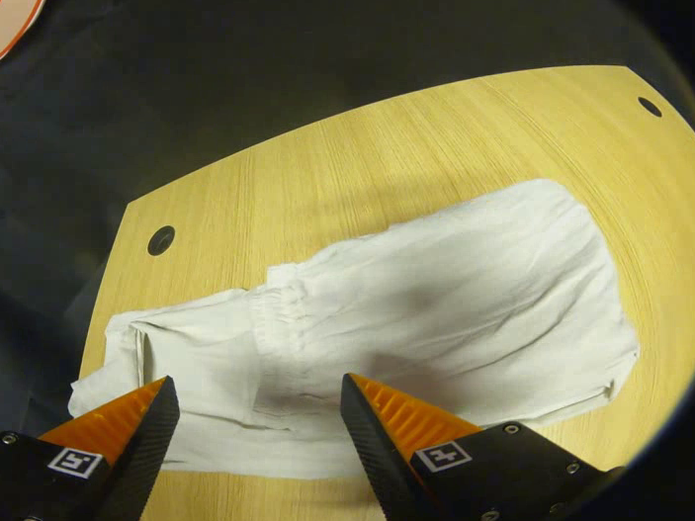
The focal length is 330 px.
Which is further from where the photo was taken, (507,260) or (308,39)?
(308,39)

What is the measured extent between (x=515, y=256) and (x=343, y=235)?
17.5 cm

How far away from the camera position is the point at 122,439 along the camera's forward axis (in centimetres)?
7.2

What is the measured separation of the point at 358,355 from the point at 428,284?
0.08 m

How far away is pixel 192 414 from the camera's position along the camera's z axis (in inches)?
9.17

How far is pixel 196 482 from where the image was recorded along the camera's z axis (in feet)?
0.69

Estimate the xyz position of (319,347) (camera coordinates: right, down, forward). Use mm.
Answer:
(-18, 73, 227)

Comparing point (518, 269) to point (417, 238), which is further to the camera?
point (417, 238)

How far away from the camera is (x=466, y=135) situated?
1.141 ft

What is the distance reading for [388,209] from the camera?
329 mm

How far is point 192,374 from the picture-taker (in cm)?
25.8

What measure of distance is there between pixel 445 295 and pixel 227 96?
376 millimetres

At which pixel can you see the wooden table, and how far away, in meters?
(388, 152), 0.372 meters

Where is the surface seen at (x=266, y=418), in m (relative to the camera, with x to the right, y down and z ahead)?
(-0.053, 0.139, 0.211)

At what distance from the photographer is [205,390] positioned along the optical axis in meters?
0.25

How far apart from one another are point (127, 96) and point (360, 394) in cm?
45.1

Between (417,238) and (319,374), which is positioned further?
(417,238)

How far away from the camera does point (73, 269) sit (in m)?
0.53
